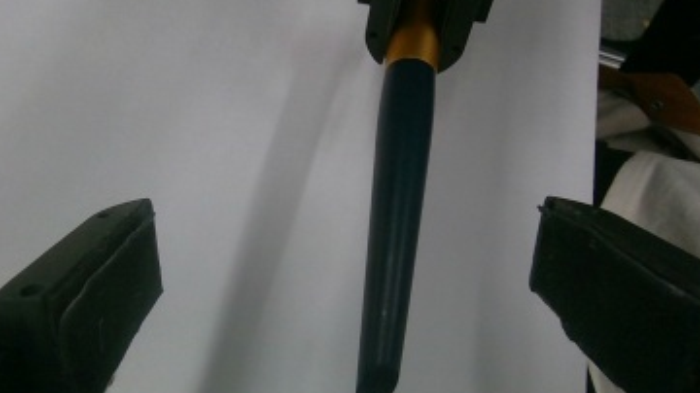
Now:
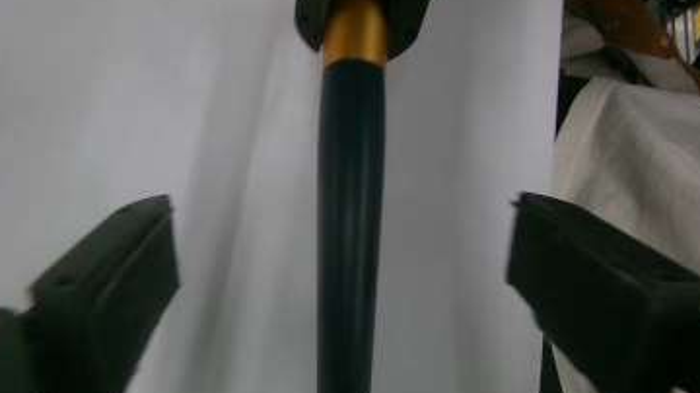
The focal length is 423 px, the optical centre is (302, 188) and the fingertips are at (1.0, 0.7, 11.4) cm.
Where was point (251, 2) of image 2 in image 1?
[327, 36]
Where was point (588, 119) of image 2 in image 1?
[634, 189]
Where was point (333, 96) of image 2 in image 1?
[392, 89]
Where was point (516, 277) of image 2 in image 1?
[541, 283]
